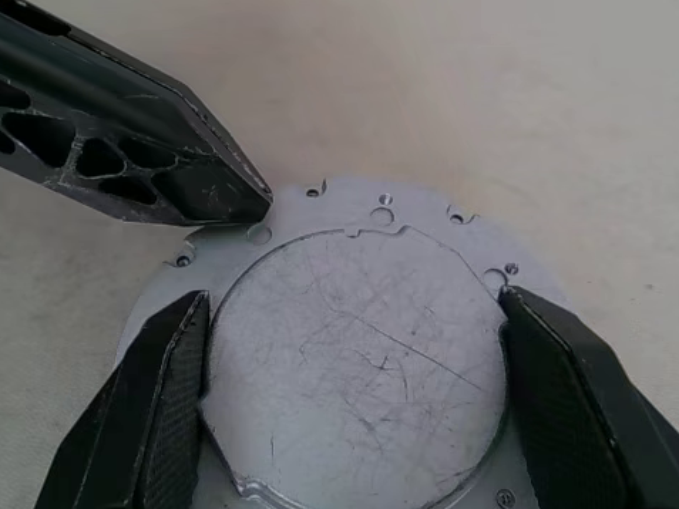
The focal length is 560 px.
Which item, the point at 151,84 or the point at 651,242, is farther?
the point at 651,242

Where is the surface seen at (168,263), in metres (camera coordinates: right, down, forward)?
(-0.034, 0.002, 0.109)

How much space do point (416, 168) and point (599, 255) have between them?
5.4 cm

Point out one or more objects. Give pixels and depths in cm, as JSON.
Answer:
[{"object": "motor housing", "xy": [365, 370], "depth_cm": 9.7}]

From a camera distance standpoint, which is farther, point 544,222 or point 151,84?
point 544,222

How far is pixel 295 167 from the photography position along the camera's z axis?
0.165m

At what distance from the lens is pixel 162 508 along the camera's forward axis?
7.0 cm

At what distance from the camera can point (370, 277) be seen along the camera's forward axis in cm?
10.6

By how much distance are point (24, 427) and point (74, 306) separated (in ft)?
0.104

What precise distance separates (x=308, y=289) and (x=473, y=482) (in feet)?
0.136

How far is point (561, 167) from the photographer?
0.545ft

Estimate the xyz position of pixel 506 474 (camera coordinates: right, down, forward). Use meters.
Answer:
(0.026, 0.035, 0.093)

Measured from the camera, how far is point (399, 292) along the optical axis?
0.343 ft

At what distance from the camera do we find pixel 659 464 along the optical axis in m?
0.068

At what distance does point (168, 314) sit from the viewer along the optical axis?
0.090m

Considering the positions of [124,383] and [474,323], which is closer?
[124,383]

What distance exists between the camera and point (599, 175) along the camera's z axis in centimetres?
16.4
